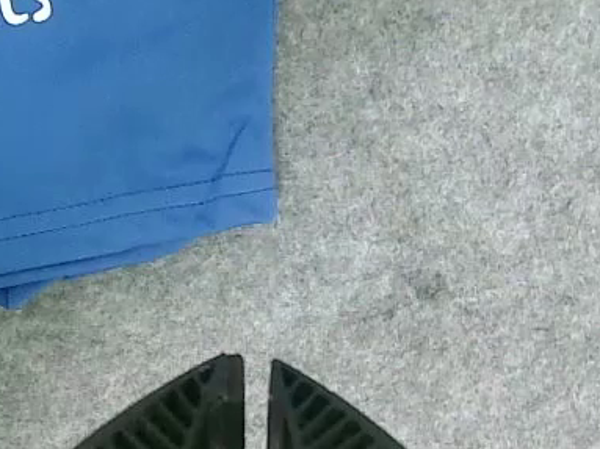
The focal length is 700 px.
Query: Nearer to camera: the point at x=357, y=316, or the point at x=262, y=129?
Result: the point at x=262, y=129
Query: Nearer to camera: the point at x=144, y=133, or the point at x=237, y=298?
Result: the point at x=144, y=133
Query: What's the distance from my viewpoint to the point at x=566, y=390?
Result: roughly 0.306 m
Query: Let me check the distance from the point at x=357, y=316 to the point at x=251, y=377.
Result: roughly 0.049 m
